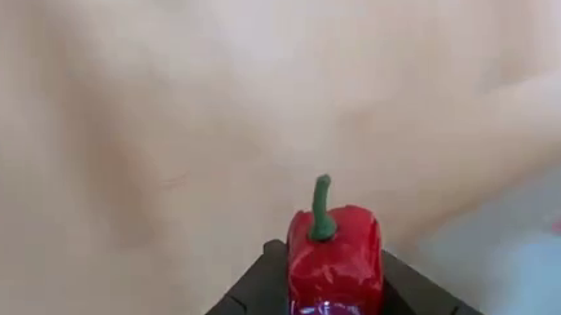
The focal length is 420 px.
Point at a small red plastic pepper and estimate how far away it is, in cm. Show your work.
Pixel: (335, 243)
Endpoints: (288, 263), (381, 260)
Size in pixels = √((381 − 288)² + (263 − 260)²) = 93 px
Physical size ≈ 1.9 cm
Depth = focal length × physical size ÷ size in pixels = 420 × 1.9 ÷ 93 = 8.6 cm
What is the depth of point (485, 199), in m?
0.238
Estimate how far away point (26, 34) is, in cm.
15.9
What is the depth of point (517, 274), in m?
0.255
